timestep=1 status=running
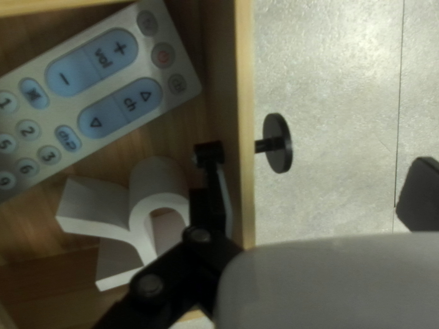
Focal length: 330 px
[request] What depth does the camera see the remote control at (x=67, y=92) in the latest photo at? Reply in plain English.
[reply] Depth: 0.157 m.
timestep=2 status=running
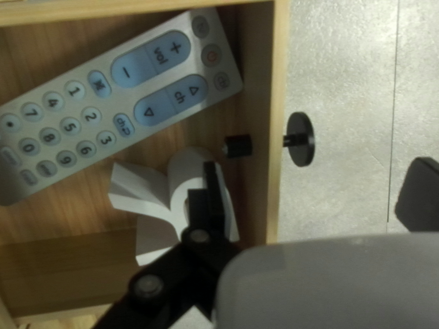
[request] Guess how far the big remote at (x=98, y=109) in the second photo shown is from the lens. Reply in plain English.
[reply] Around 0.168 m.
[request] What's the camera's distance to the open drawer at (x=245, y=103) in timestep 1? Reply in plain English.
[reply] The camera is 0.122 m from the open drawer at (x=245, y=103) in timestep 1.
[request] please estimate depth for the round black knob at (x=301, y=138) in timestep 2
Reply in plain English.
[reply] Its depth is about 0.185 m.
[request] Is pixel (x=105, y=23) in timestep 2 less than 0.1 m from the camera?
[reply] No
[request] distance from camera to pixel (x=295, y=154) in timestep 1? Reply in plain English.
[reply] Roughly 0.314 m from the viewpoint.
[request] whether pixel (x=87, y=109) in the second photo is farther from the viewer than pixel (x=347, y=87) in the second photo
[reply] No
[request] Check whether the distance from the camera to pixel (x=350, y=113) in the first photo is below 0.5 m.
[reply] Yes
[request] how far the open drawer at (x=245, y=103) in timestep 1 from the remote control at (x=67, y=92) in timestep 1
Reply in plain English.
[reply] 0.092 m
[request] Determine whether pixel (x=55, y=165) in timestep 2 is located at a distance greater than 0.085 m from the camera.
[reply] Yes
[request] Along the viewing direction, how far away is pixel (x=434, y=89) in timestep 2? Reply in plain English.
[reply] Close to 0.305 m.
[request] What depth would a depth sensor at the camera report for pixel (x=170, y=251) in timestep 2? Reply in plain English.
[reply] About 0.106 m.
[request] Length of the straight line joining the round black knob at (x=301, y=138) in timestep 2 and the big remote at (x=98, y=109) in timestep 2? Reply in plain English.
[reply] Close to 0.111 m.
